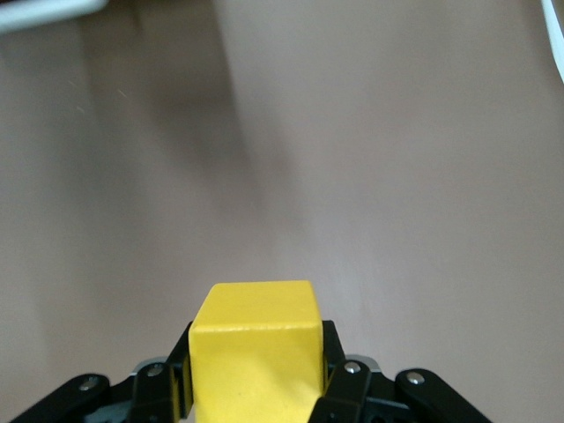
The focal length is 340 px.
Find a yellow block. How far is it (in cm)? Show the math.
Position in the image: (256, 335)
Edges: (191, 354), (322, 351)
Apparent span = √((322 - 191)² + (354 - 351)²) = 131 px
Actual span ≈ 4.7 cm
Depth = focal length × actual span / apparent span = 340 × 4.7 / 131 = 12.2 cm
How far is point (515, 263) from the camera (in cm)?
39.7
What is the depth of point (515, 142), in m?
0.392
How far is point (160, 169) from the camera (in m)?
0.408
